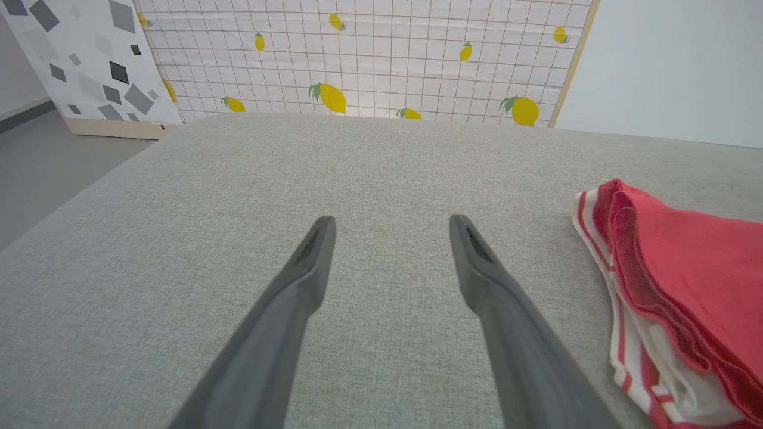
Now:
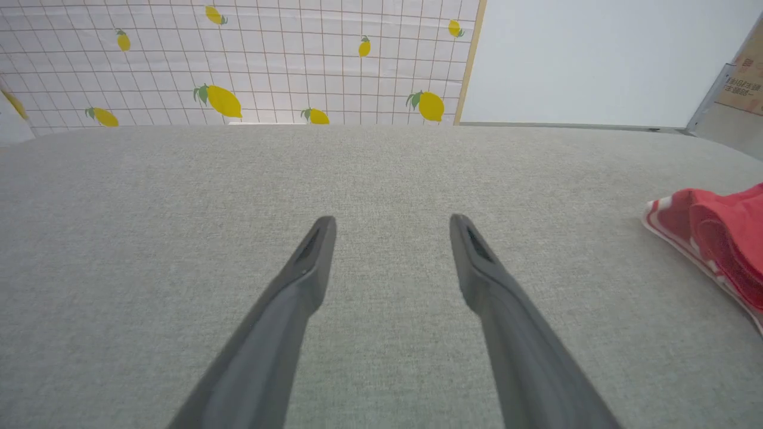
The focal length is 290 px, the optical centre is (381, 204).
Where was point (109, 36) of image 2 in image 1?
[249, 38]
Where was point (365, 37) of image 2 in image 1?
[467, 42]
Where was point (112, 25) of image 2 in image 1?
[253, 28]
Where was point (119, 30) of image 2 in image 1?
[257, 32]
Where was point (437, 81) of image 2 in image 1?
[535, 87]
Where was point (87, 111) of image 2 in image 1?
[222, 99]
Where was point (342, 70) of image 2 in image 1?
[441, 73]
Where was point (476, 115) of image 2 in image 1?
[571, 124]
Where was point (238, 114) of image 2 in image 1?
[343, 110]
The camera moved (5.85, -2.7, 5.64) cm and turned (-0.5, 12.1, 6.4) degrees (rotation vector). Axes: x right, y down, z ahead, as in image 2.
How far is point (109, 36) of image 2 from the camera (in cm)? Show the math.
In image 1: (249, 38)
Lens distortion: too large to triangulate
Depth by eye ≈ 65.9 cm
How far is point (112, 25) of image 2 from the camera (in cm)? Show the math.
In image 1: (253, 28)
Lens distortion: too large to triangulate
Depth by eye ≈ 64.6 cm
